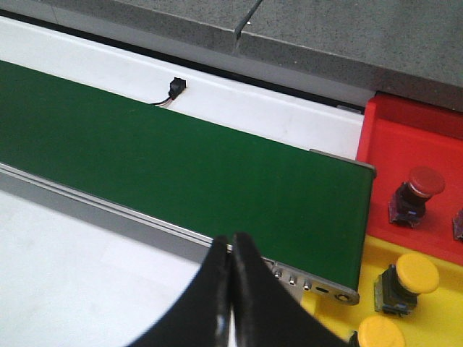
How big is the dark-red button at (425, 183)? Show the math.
Actual size ≈ 3.6 cm
Endpoints: (421, 197), (431, 168)
Size in pixels = √((431 - 421)² + (197 - 168)²) = 31 px
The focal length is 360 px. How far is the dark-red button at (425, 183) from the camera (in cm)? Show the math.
Distance from the camera = focal length · actual size / size in pixels = 360 · 3.6 / 31 = 41.8 cm
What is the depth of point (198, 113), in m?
0.557
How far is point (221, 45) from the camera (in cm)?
55.9
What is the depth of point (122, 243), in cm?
41.4
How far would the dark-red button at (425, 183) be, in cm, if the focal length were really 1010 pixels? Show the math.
Distance from the camera = focal length · actual size / size in pixels = 1010 · 3.6 / 31 = 117.3 cm
